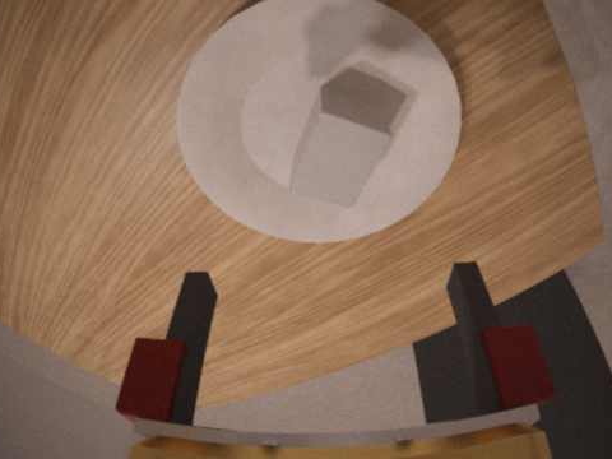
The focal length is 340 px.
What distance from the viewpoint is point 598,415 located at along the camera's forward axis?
77.2 centimetres

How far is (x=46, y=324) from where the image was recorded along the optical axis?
477mm

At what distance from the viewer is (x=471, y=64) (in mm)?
191

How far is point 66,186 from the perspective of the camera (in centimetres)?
26.8

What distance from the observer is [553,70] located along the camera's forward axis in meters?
0.183

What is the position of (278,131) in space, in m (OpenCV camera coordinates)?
(-0.020, -0.068, 0.230)

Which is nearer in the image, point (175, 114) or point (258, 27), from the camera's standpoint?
point (258, 27)

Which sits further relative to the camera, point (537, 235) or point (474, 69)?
point (537, 235)

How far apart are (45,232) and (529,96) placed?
49.0cm

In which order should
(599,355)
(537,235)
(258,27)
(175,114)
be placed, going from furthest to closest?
(599,355) > (537,235) > (175,114) > (258,27)

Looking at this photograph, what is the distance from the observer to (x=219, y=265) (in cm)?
33.9

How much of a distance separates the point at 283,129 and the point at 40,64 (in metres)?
0.205

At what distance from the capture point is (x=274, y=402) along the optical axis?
2606mm

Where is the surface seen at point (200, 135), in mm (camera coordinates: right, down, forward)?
(-73, -64, 221)

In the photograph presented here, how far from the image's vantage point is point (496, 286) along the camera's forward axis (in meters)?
0.363

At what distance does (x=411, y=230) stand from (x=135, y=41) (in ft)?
0.891

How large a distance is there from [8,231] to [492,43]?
0.530 m

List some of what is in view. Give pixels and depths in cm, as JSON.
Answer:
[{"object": "block", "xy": [338, 148], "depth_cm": 19.4}, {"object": "plate", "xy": [276, 96], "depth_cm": 21.1}]
